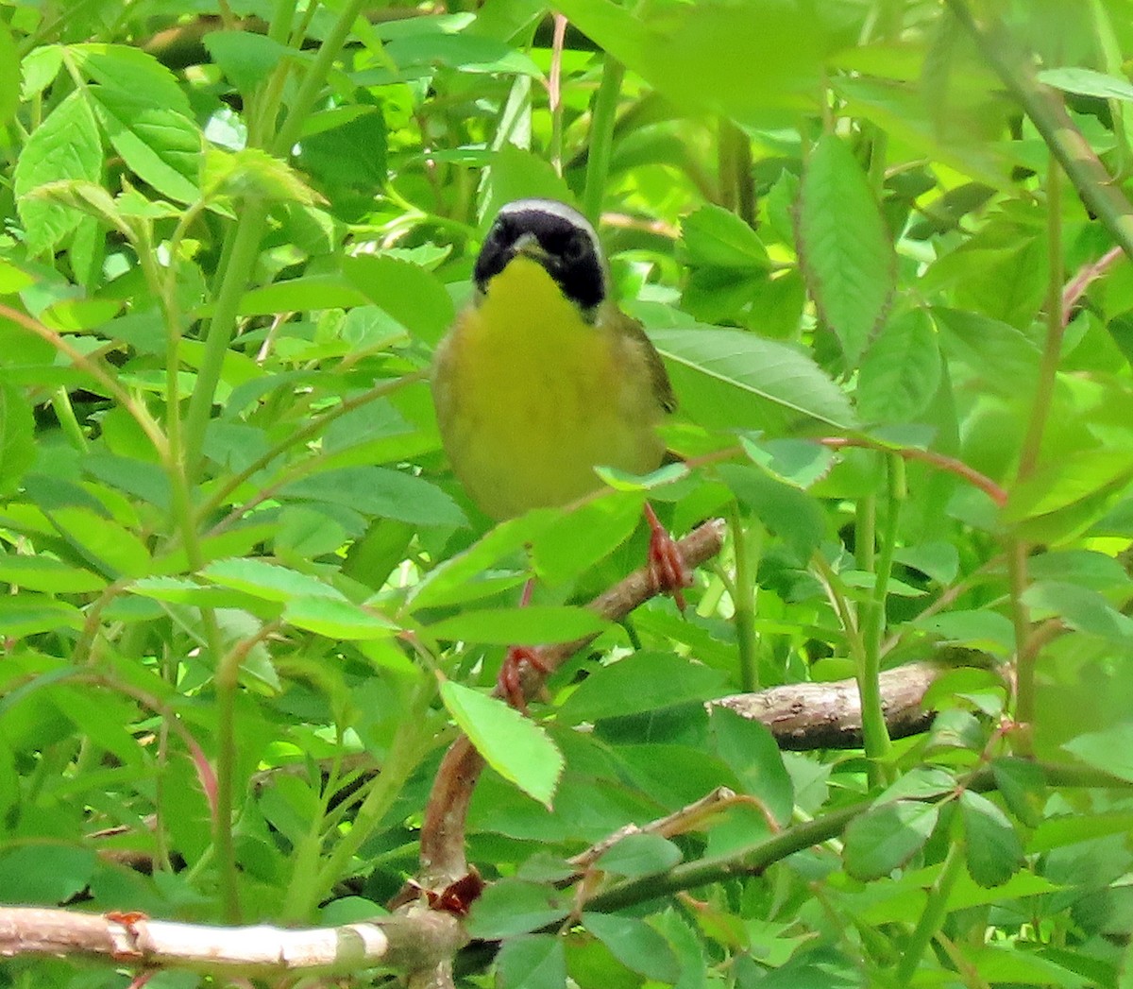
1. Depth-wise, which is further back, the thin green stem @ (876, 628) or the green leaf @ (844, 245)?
The thin green stem
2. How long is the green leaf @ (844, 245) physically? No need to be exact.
About 35 mm
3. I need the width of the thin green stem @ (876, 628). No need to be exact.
About 4 mm
